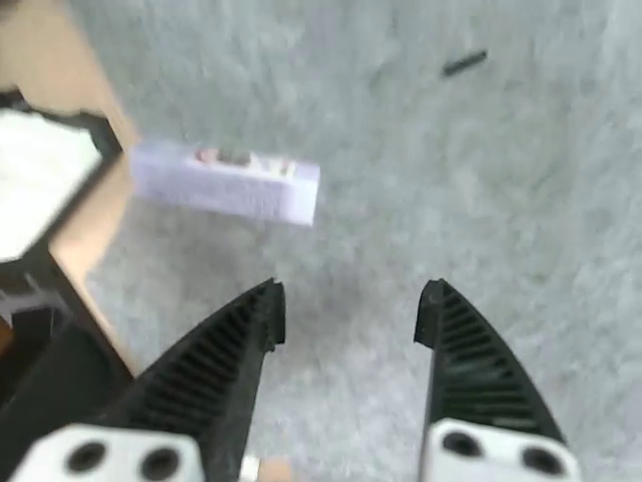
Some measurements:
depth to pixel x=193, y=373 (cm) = 9.6
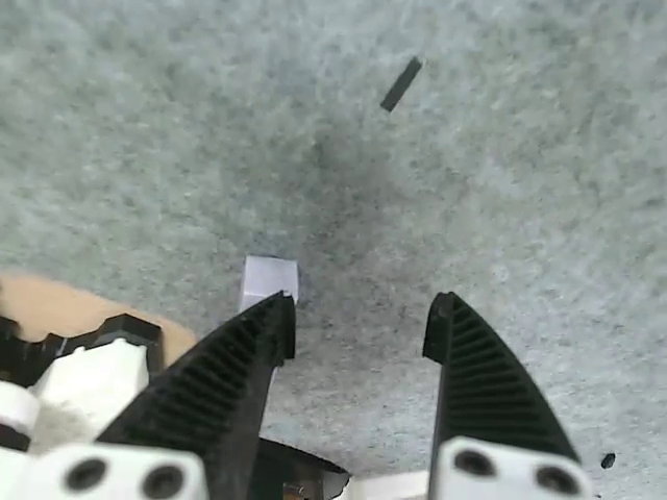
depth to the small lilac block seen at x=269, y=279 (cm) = 13.6
